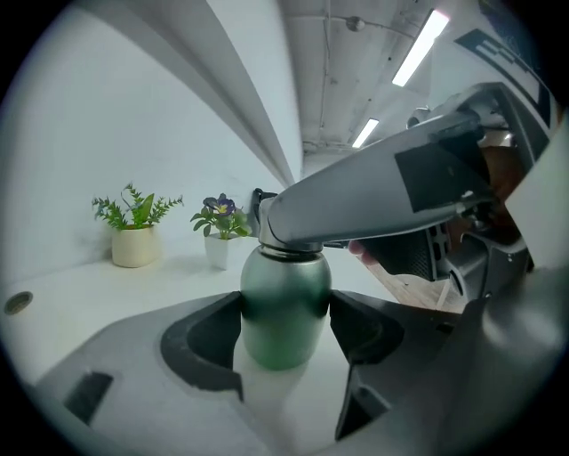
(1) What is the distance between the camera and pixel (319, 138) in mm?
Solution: 3660
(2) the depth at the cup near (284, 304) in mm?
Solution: 70
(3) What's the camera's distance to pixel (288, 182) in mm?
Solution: 2622
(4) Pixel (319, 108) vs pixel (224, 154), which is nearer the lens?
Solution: pixel (224, 154)
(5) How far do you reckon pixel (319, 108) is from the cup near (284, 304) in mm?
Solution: 3631
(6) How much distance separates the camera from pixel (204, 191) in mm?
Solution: 542
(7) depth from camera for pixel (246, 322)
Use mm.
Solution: 81
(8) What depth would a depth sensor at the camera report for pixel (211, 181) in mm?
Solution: 571
